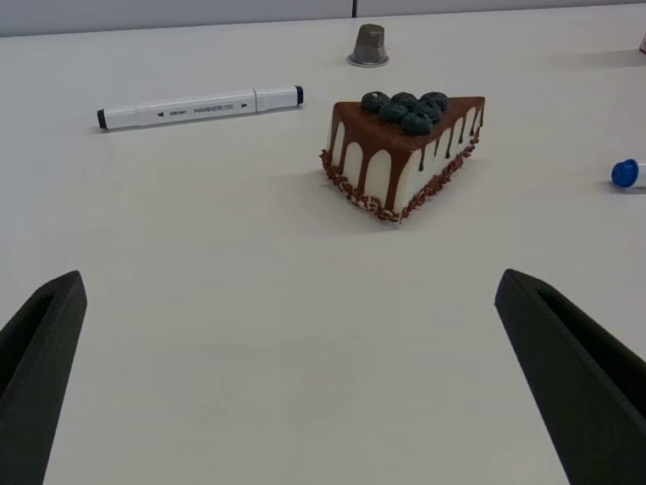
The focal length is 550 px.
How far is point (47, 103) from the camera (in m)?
0.444
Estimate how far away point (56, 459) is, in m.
0.200
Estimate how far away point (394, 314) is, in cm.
24.7
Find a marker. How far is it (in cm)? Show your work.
Location: (246, 100)
Edge pixels: (98, 119), (303, 94)
Size in the image = sqrt((303 - 98)**2 + (119 - 94)**2) = 207 px
Real size ~ 15.1 cm
Depth = focal length * real size / size in the image = 550 * 15.1 / 207 = 40.1 cm
